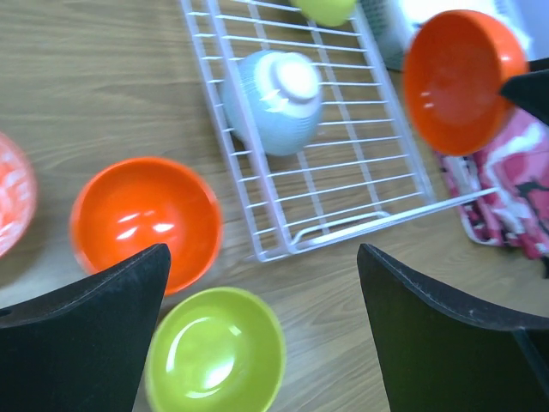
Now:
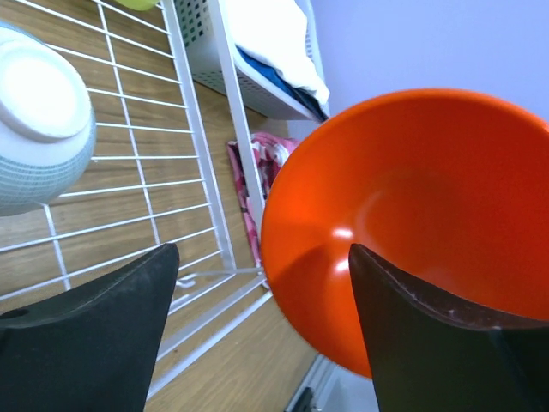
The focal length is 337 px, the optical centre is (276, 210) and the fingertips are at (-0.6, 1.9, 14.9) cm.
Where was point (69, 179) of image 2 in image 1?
[313, 127]
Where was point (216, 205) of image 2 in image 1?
[412, 157]
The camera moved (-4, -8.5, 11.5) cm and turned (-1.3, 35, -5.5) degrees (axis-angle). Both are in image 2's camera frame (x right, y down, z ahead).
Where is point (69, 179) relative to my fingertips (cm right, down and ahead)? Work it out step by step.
In image 1: (313, 127)
Lens distortion: small
With the camera's turn undone = (313, 127) rotated by (1.3, -35, 5.5) degrees = (101, 101)
Shift in y = 101 - 179 = -78 px
Pixels from centre = 101 - 210 = -109 px
Depth = (focal length * move down - pixels from centre * move ahead) / shift = (337 * (-8.5) - (-109) * 11.5) / (-78) = (-2864.5 - (-1253.5)) / (-78) = -1611 / (-78) = 20.7 cm
Right of the camera = (x - centre x) * depth / focal length = (69 - 276) * 20.7 / 337 = -12.7 cm
Down from the camera = (y - centre y) * depth / focal length = (179 - 210) * 20.7 / 337 = -1.9 cm
From the fingertips = (right, down, depth) - fingertips = (-12.7, -1.9, 20.7) - (-0.6, 1.9, 14.9) = (-12.1, -3.8, 5.8) cm
Between the fingers? no
